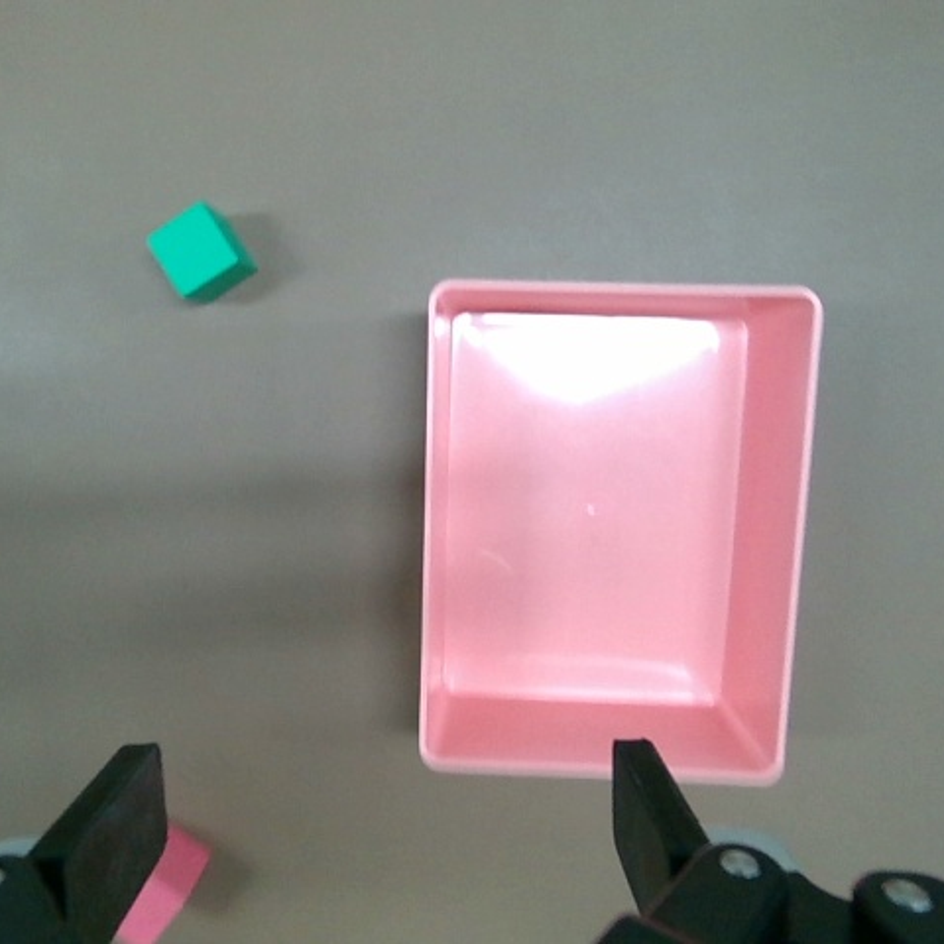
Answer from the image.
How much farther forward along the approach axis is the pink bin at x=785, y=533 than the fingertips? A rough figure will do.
That'd be 0.34 metres.
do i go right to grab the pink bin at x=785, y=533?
yep
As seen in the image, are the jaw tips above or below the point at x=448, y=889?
The jaw tips appear above the point at x=448, y=889 in the image.
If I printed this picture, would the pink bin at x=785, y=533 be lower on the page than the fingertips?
Nope.
